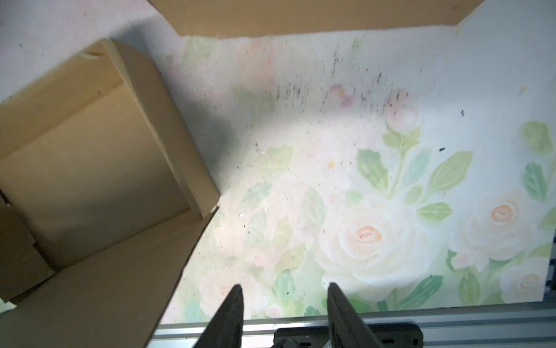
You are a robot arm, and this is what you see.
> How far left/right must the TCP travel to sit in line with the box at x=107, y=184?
22.1 cm to the left
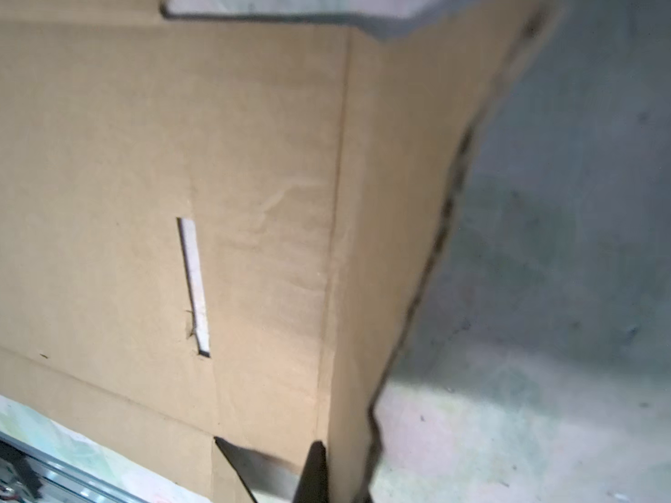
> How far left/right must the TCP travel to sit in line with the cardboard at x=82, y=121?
7.9 cm to the left
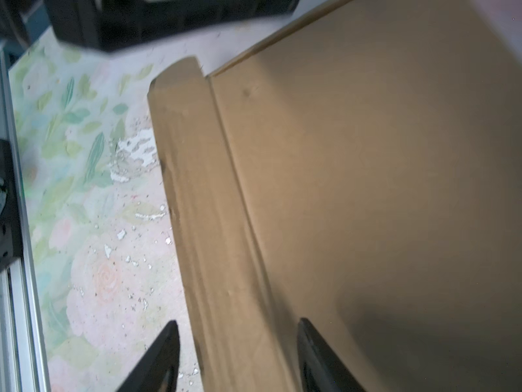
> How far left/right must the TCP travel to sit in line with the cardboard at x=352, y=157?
7.1 cm to the right
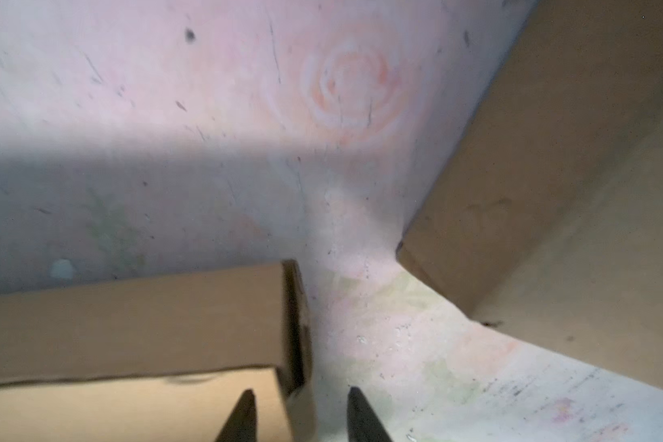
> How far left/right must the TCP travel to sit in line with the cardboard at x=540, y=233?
6.3 cm to the right
